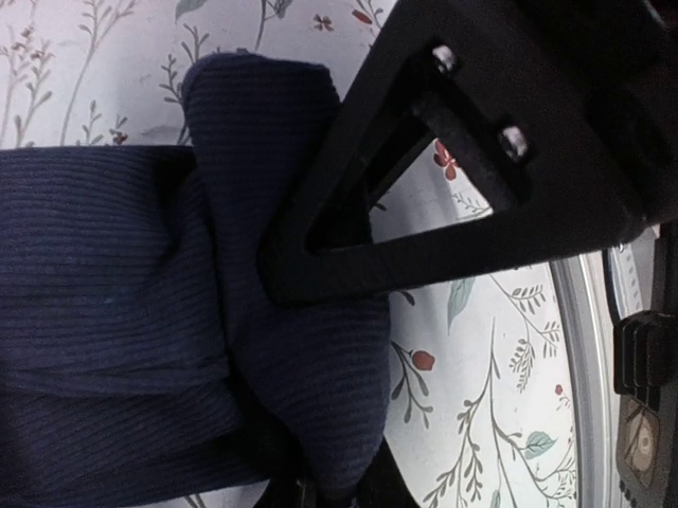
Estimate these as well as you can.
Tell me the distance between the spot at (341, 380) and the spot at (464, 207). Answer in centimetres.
approx. 10.5 centimetres
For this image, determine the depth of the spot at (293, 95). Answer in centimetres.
approx. 7.4 centimetres
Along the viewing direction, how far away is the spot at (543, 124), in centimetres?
approx. 4.9 centimetres
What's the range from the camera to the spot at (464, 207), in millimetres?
approx. 148 millimetres
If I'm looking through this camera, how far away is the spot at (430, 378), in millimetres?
approx. 121 millimetres
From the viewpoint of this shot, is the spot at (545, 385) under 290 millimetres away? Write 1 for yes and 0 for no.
1
